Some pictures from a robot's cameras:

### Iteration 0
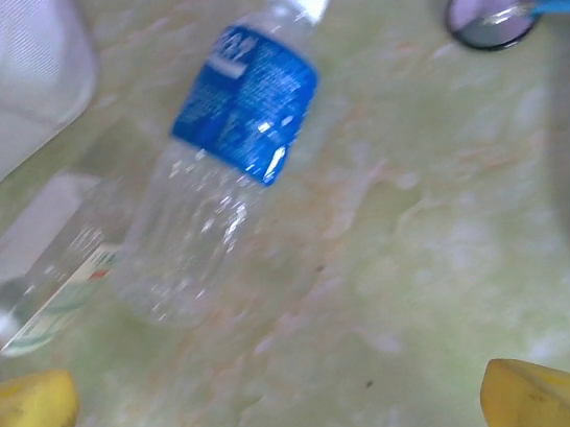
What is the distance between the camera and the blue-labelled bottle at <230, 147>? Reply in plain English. Close to 20.8cm.
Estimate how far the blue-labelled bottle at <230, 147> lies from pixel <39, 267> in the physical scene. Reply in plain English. It's about 14.2cm.
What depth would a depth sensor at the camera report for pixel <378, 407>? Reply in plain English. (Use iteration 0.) I'd estimate 22.9cm.

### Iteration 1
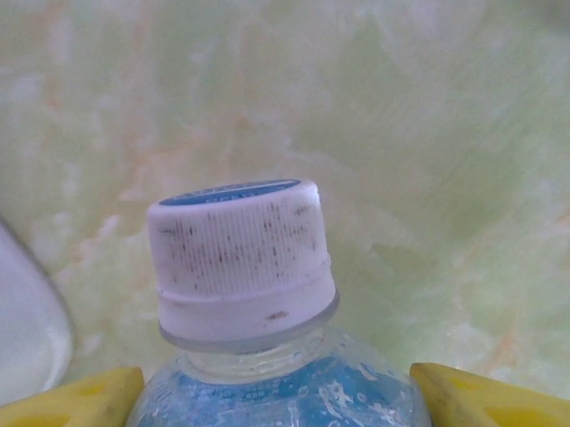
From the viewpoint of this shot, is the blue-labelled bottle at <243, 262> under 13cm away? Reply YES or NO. YES.

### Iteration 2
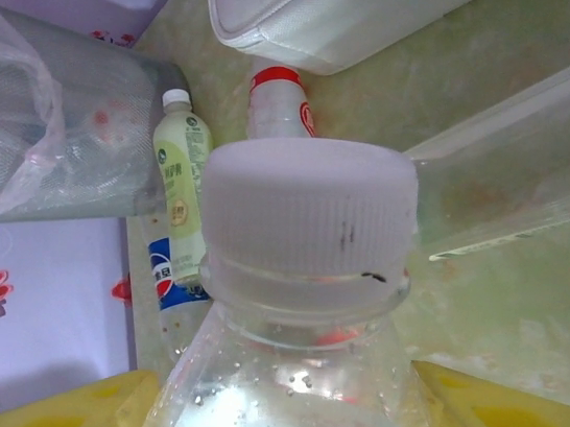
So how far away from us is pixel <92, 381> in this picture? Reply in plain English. Estimated at 67.8cm.
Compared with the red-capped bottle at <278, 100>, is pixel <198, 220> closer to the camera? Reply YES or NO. NO.
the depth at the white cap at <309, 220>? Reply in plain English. Maybe 7.2cm.
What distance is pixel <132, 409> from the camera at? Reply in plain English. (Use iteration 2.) It's 7.5cm away.
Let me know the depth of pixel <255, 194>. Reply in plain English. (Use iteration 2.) It's roughly 7.3cm from the lens.
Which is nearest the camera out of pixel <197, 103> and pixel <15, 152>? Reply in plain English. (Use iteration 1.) The closer one is pixel <197, 103>.
